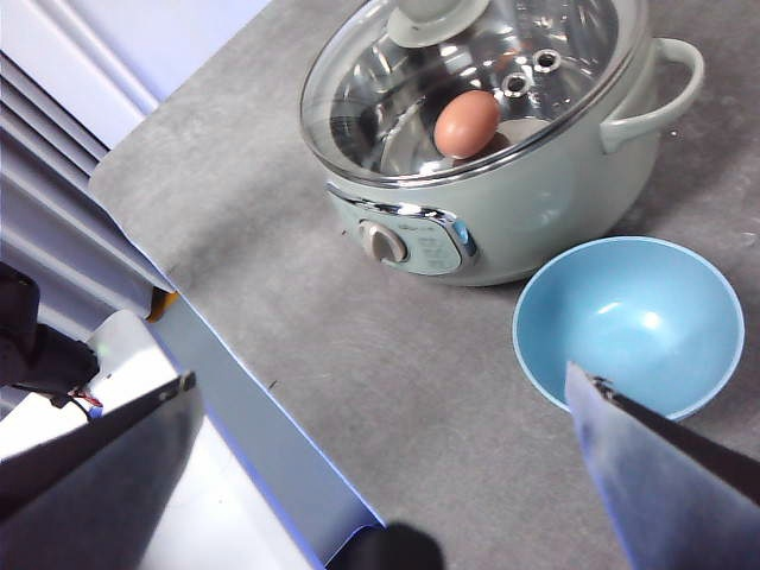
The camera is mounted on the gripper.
- Give your best guess for how wide the egg is. I need it in centimeters. Answer in JSON.
- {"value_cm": 5.5}
- How far does the egg lie from the point of view of this shot (centimeters)? Answer in JSON.
- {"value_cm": 40.0}
- Could you estimate how far the bowl is from the camera (centimeters)? Answer in JSON.
- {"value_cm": 34.8}
